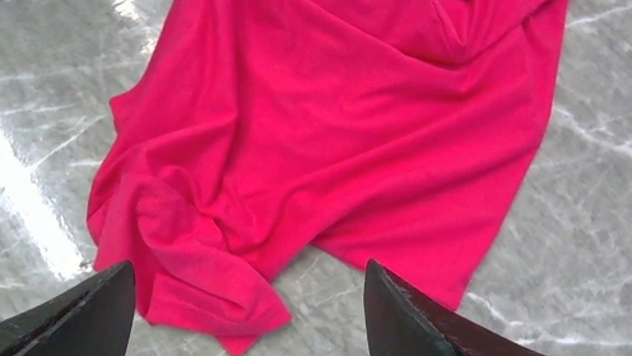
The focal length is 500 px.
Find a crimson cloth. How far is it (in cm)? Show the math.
Position in the image: (347, 87)
Edges: (160, 36), (523, 175)
Span in pixels = √((523 - 160)² + (175 - 36)²) = 389 px
Physical span ≈ 31.8 cm
Distance from the camera = focal length · physical span / span in pixels = 500 · 31.8 / 389 = 40.9 cm
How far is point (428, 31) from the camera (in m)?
0.404
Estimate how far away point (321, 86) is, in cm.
41.1
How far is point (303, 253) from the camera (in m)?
0.399
